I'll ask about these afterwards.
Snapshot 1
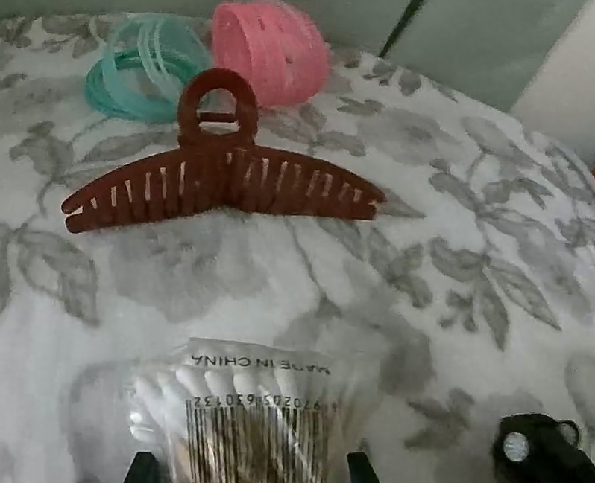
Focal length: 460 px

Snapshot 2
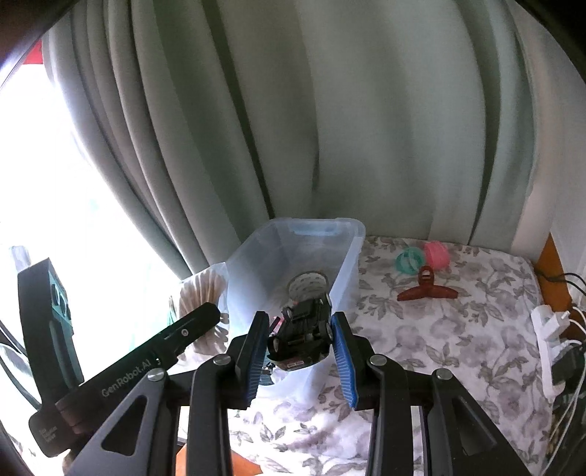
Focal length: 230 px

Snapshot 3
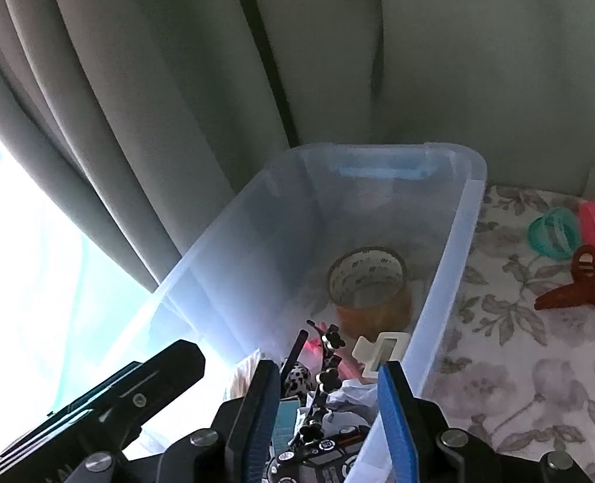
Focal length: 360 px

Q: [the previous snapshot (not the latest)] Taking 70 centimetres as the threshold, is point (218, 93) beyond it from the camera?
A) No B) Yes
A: A
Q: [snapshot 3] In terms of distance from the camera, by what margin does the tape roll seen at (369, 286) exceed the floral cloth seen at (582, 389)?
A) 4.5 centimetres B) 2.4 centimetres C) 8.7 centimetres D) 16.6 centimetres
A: D
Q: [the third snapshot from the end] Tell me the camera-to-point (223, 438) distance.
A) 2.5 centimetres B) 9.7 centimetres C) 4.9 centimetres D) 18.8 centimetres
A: B
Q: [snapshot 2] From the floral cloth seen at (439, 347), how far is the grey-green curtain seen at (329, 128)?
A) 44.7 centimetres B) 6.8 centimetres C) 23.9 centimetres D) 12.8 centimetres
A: A
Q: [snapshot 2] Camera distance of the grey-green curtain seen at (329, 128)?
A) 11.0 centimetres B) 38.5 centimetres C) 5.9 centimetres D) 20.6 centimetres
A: B
